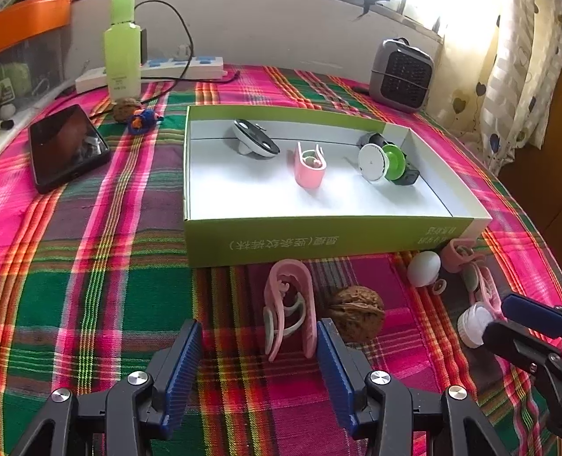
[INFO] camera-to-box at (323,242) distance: 0.149 m
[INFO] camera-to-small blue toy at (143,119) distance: 0.228 m
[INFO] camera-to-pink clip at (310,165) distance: 0.216 m
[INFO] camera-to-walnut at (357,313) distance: 0.119 m
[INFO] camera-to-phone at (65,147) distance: 0.189 m
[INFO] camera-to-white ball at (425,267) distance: 0.150 m
